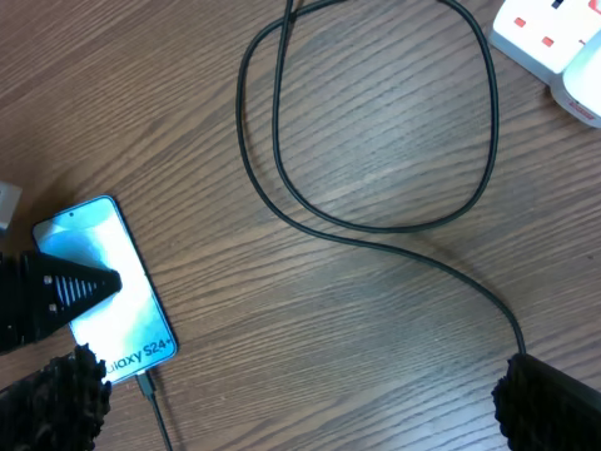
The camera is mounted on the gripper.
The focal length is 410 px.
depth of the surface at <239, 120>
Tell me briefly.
The surface at <239, 120> appears at a camera distance of 34.0cm.

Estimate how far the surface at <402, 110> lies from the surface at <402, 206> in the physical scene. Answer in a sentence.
distance from the surface at <402, 206> to the surface at <402, 110> is roughly 7.4cm

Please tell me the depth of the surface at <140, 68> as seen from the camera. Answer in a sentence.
From where the picture was taken, the surface at <140, 68> is about 36.1cm away.

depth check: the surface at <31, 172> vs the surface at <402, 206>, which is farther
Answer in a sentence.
Given the surface at <31, 172> and the surface at <402, 206>, the farther one from the lens is the surface at <31, 172>.

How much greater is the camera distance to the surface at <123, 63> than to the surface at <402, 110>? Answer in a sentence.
The distance from the camera to the surface at <123, 63> exceeds that to the surface at <402, 110> by 5.2cm.

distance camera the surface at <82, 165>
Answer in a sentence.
From the viewpoint of this photo, the surface at <82, 165> is 38.4cm away.

